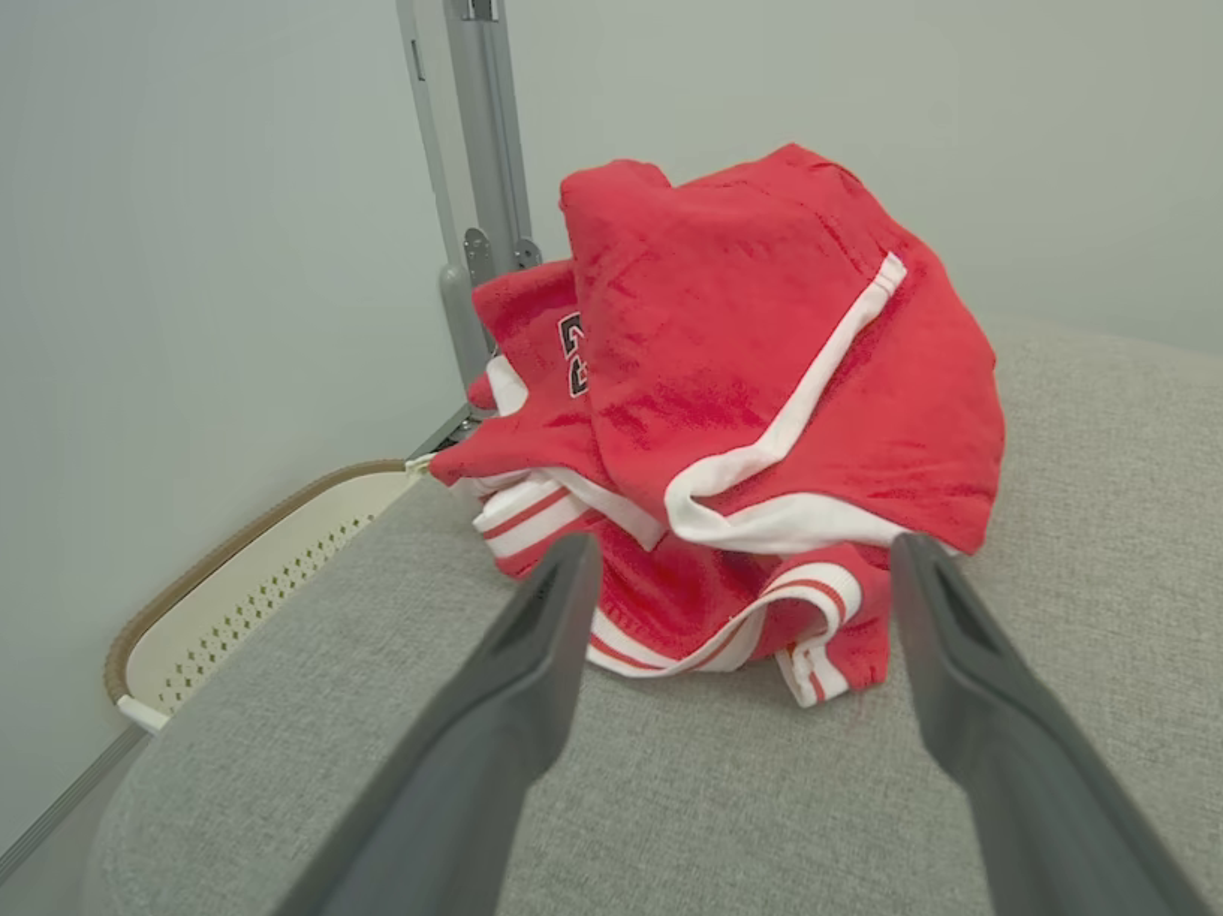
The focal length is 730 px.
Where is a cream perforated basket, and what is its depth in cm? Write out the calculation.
Pixel: (193, 623)
Edge pixels: (116, 702), (362, 464)
Size in pixels = √((362 − 116)² + (702 − 464)²) = 342 px
Actual size ≈ 28.3 cm
Depth = focal length × actual size / size in pixels = 730 × 28.3 / 342 = 60.4 cm
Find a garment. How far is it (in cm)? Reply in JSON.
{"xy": [740, 379], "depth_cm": 26.0}
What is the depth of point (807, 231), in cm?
27.1
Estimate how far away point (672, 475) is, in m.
0.24
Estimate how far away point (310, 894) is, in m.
0.06
